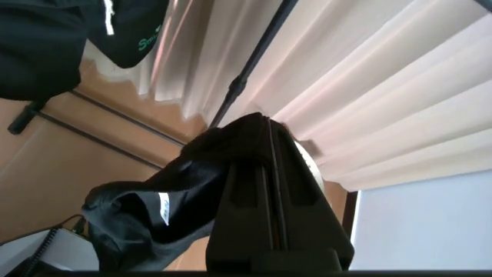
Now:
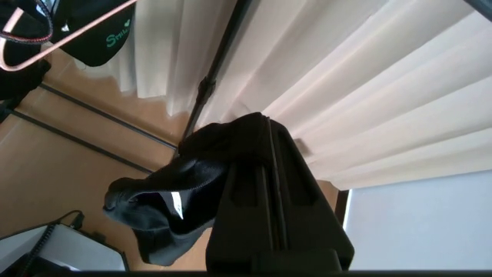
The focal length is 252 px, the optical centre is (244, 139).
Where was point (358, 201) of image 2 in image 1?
[367, 201]
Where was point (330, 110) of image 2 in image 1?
[343, 111]
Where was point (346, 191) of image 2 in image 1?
[355, 192]
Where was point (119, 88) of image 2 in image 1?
[137, 92]
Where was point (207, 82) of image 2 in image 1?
[239, 81]
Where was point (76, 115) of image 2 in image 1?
[96, 117]
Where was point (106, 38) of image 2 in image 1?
[139, 41]
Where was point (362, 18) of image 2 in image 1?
[378, 24]
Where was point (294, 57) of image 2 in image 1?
[311, 60]
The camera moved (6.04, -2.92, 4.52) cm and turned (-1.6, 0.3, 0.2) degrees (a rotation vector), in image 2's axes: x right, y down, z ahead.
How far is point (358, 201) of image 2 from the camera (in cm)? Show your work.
In image 1: (367, 201)
Lens distortion: small
Corrected for the turn = (367, 201) rotated by (1.6, -0.3, -0.2) degrees = (365, 193)
Shift in y = 193 − 201 = -8 px, too small to triangulate
Depth ≈ 140.9 cm
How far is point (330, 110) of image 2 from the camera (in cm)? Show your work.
In image 1: (343, 111)
Lens distortion: small
Corrected for the turn = (343, 111) rotated by (1.6, -0.3, -0.2) degrees = (342, 104)
Shift in x = 342 − 330 = 12 px
Pixels from centre = 342 − 244 = 98 px
Depth = (focal length × move right − pixels from centre × move ahead) / shift = (252 × 6.04 − 98 × 4.52) / 12 = (1522.08 − 442.96) / 12 = 1079.12 / 12 = 89.9 cm
